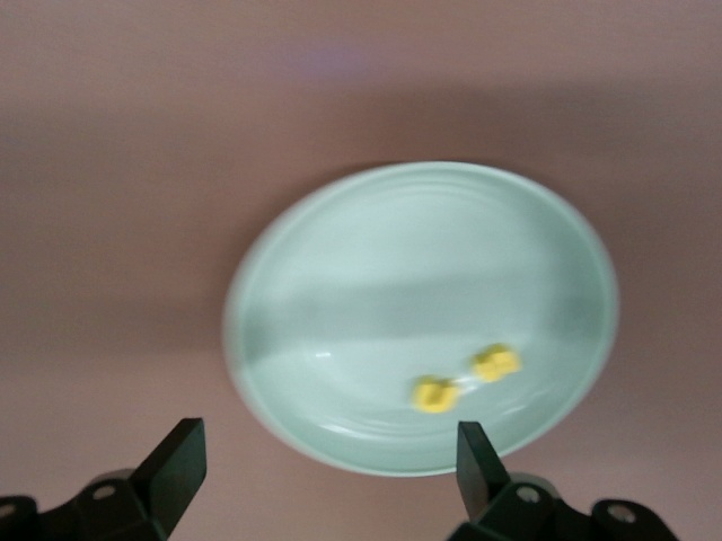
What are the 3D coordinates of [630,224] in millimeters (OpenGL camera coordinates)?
(140, 25, -228)

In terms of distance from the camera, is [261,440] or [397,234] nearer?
[397,234]

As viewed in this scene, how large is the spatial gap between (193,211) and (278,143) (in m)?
0.055

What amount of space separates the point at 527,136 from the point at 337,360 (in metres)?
0.157

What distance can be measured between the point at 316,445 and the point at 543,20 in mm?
251

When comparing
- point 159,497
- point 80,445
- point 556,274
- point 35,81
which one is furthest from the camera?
point 80,445

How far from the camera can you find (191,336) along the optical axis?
0.251 meters

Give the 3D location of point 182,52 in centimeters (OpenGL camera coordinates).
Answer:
(-7.7, 9.3, -18.3)

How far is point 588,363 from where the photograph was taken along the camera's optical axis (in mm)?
244

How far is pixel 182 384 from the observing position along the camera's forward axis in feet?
0.876

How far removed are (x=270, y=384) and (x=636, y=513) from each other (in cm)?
19.3

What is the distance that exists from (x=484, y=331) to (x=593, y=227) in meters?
0.082

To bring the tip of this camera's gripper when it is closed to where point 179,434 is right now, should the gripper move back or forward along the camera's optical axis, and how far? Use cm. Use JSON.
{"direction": "back", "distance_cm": 2.9}

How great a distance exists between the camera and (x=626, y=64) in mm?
191

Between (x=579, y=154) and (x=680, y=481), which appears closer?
(x=579, y=154)

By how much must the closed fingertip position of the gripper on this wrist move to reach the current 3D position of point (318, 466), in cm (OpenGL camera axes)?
(-2.1, -7.6, -14.1)

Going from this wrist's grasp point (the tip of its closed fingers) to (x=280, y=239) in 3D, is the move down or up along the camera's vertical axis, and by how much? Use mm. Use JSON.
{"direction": "up", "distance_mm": 75}

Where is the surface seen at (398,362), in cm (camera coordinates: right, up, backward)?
(2.1, -5.4, -26.1)

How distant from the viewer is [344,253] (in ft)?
0.740

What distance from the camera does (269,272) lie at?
217 millimetres

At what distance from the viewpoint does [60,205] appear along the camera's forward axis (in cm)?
21.2

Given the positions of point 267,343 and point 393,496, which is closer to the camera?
point 267,343

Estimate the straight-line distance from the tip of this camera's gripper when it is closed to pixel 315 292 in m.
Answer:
0.088

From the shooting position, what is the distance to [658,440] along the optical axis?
0.305m

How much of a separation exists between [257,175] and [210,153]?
0.92 inches

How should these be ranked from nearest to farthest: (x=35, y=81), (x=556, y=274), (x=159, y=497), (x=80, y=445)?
(x=159, y=497)
(x=35, y=81)
(x=556, y=274)
(x=80, y=445)

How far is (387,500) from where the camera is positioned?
0.325m
